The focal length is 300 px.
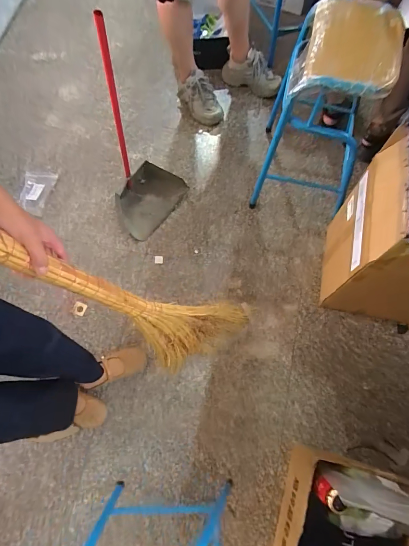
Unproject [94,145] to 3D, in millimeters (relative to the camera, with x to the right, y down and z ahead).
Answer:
(-460, -526, 1360)

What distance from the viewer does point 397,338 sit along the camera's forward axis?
3.300ft

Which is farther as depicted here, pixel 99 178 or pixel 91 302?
pixel 99 178

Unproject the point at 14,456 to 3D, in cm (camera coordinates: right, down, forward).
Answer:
(-60.3, 58.5, 91.2)

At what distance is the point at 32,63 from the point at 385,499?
2.09 metres

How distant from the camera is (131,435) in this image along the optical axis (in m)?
0.92

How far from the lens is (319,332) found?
1016 mm

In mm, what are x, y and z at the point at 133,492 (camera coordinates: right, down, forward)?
(-219, 680, 860)

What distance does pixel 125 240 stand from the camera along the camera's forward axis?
1180mm

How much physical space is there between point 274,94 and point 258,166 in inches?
13.59

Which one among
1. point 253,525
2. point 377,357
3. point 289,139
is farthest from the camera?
point 289,139

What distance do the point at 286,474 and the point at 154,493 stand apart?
0.41 meters

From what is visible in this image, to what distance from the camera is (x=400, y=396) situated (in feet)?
3.08

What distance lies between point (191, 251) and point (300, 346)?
1.743 ft

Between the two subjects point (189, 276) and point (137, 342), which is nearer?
point (137, 342)

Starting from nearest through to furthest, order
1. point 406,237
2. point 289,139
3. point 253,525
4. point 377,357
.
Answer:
point 406,237
point 253,525
point 377,357
point 289,139

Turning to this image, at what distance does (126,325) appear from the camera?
1.05 metres

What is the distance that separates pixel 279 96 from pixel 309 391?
3.506 ft

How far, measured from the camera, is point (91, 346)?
3.379 ft

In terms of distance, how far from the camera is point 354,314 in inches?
40.46

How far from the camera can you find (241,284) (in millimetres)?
1094

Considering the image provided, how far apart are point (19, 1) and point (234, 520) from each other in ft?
7.87

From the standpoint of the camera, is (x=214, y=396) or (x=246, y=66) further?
(x=246, y=66)
